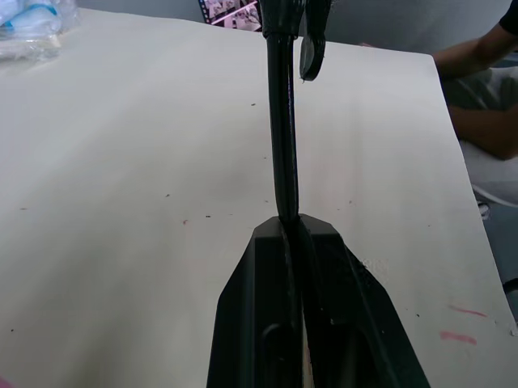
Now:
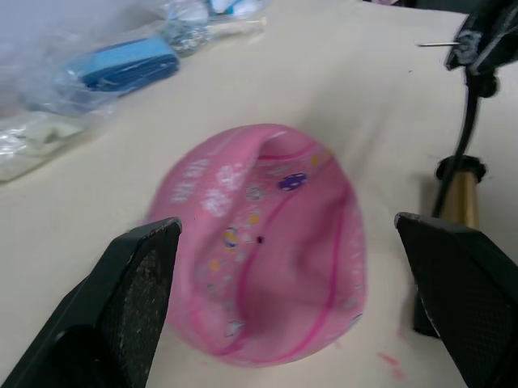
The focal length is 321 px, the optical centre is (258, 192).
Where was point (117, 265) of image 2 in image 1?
on the gripper
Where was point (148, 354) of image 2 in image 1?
on the gripper
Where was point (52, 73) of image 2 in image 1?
out of view
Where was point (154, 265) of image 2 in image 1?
on the gripper
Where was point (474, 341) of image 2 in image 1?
on the gripper
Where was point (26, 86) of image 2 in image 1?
out of view
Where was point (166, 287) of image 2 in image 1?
on the gripper
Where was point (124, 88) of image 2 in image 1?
out of view
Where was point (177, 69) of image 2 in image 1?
out of view
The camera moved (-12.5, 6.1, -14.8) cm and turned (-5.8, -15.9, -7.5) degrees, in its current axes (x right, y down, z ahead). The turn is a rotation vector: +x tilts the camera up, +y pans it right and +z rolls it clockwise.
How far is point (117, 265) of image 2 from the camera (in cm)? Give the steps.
Same point in image 1: it moves with the camera, so can't triangulate
Estimated depth ≈ 6.5 cm
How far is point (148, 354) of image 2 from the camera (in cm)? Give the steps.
Same point in image 1: it moves with the camera, so can't triangulate
Estimated depth ≈ 7.2 cm
